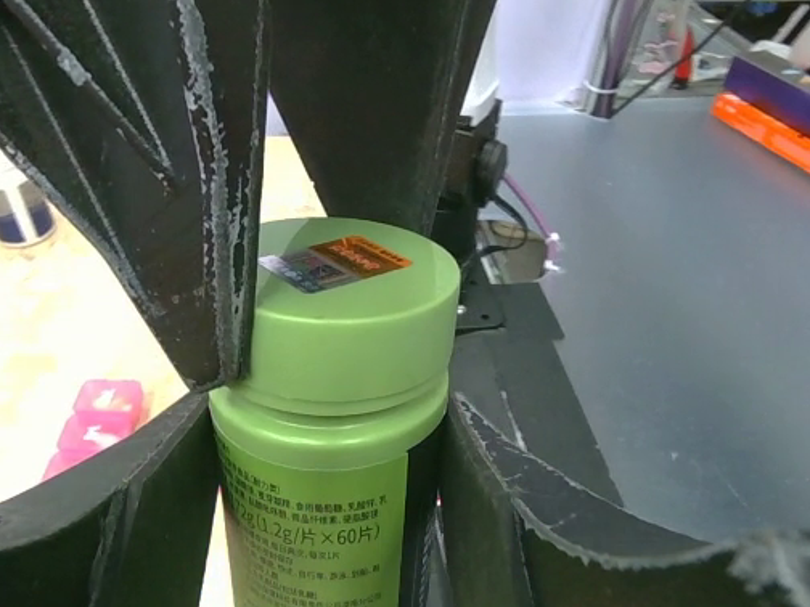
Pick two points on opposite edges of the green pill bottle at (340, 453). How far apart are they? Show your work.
Physical size ≈ 4.3 cm
Edges: (218, 442), (437, 463)
Size in pixels = √((437 − 218)² + (463 − 442)²) = 220 px
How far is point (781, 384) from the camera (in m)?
0.447
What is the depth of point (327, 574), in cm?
11.8
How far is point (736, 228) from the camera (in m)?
0.590
